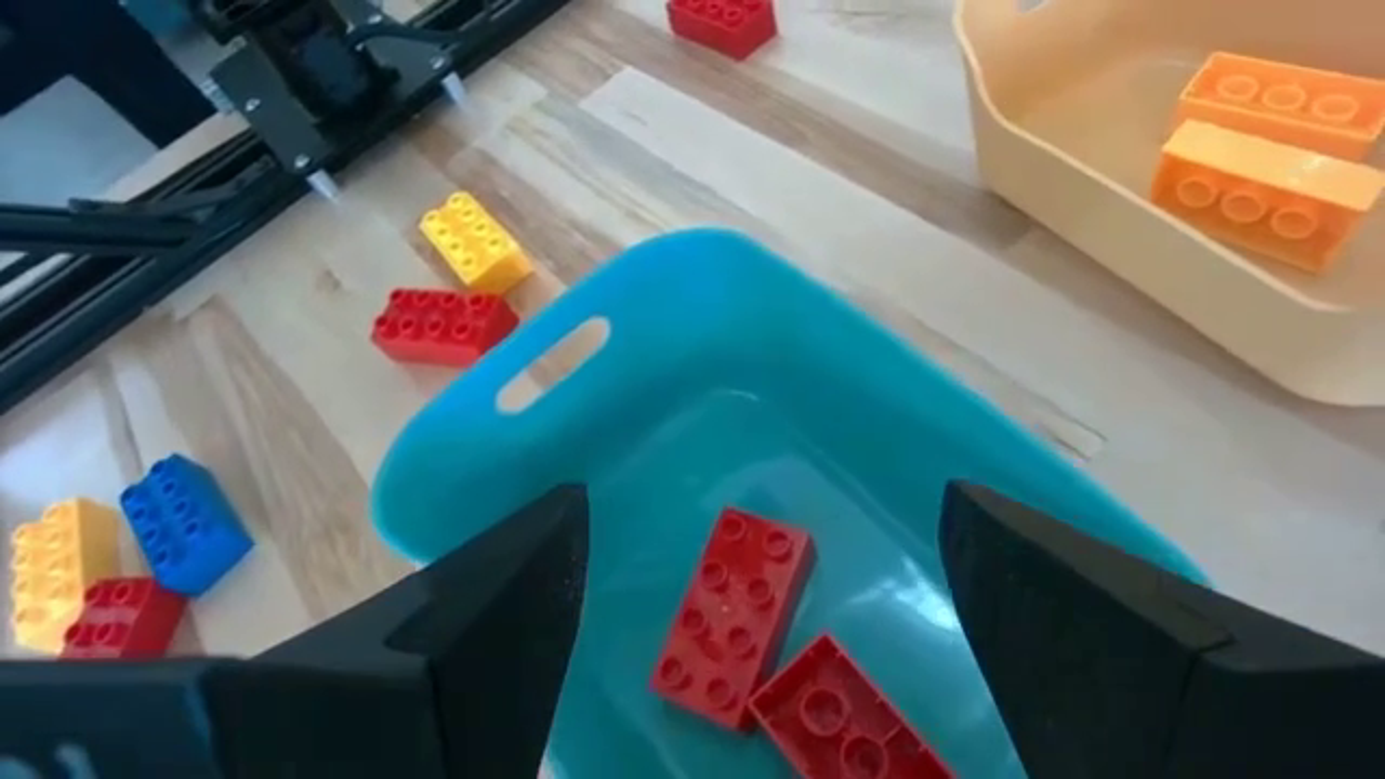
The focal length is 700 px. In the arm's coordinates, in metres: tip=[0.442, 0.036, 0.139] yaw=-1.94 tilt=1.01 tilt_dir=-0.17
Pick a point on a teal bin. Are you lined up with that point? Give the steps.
Teal bin: pixel (752, 401)
Going straight down, the gripper lands at: (861, 679)
Offset right in the picture ≈ -0.031 m
Offset up in the picture ≈ 0.109 m
Picture right, in the arm's axes = (cos(yaw), sin(yaw)) = (cos(-1.94), sin(-1.94)) = (-0.361, -0.933)
Picture up, in the arm's axes = (-sin(yaw), cos(yaw)) = (0.933, -0.361)
Move = offset right * picture right + offset up * picture up = -0.031 * (-0.361, -0.933) + 0.109 * (0.933, -0.361) = (0.113, -0.010) m
Target = tip + move = (0.442, 0.036) + (0.113, -0.010) = (0.555, 0.026) m
Length of the move = sqrt(0.113^2 + (-0.010)^2) = 0.113 m
Lined up (within 0.02 m)? 0.113 >= 0.02, so no
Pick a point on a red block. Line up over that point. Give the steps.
Red block: pixel (758, 559)
Going straight down, the gripper lands at: (861, 679)
Offset right in the picture ≈ -0.028 m
Offset up in the picture ≈ 0.040 m
Picture right, in the arm's axes = (cos(yaw), sin(yaw)) = (cos(-1.94), sin(-1.94)) = (-0.361, -0.933)
Picture up, in the arm's axes = (-sin(yaw), cos(yaw)) = (0.933, -0.361)
Move = offset right * picture right + offset up * picture up = -0.028 * (-0.361, -0.933) + 0.040 * (0.933, -0.361) = (0.047, 0.012) m
Target = tip + move = (0.442, 0.036) + (0.047, 0.012) = (0.489, 0.048) m
Length of the move = sqrt(0.047^2 + 0.012^2) = 0.049 m
Already lined up (within 0.02 m)? 0.049 >= 0.02, so no
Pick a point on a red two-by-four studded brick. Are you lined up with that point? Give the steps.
Red two-by-four studded brick: pixel (440, 325)
Going straight down, the gripper lands at: (861, 679)
Offset right in the picture ≈ -0.174 m
Offset up in the picture ≈ 0.167 m
Picture right, in the arm's axes = (cos(yaw), sin(yaw)) = (cos(-1.94), sin(-1.94)) = (-0.361, -0.933)
Picture up, in the arm's axes = (-sin(yaw), cos(yaw)) = (0.933, -0.361)
Move = offset right * picture right + offset up * picture up = -0.174 * (-0.361, -0.933) + 0.167 * (0.933, -0.361) = (0.219, 0.102) m
Target = tip + move = (0.442, 0.036) + (0.219, 0.102) = (0.661, 0.138) m
Length of the move = sqrt(0.219^2 + 0.102^2) = 0.242 m
Lined up (within 0.02 m)? 0.242 >= 0.02, so no
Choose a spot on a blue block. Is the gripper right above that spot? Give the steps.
Blue block: pixel (185, 522)
Going straight down, the gripper lands at: (861, 679)
Offset right in the picture ≈ -0.278 m
Offset up in the picture ≈ 0.078 m
Picture right, in the arm's axes = (cos(yaw), sin(yaw)) = (cos(-1.94), sin(-1.94)) = (-0.361, -0.933)
Picture up, in the arm's axes = (-sin(yaw), cos(yaw)) = (0.933, -0.361)
Move = offset right * picture right + offset up * picture up = -0.278 * (-0.361, -0.933) + 0.078 * (0.933, -0.361) = (0.173, 0.231) m
Target = tip + move = (0.442, 0.036) + (0.173, 0.231) = (0.615, 0.267) m
Length of the move = sqrt(0.173^2 + 0.231^2) = 0.289 m
Lined up (within 0.02 m)? 0.289 >= 0.02, so no
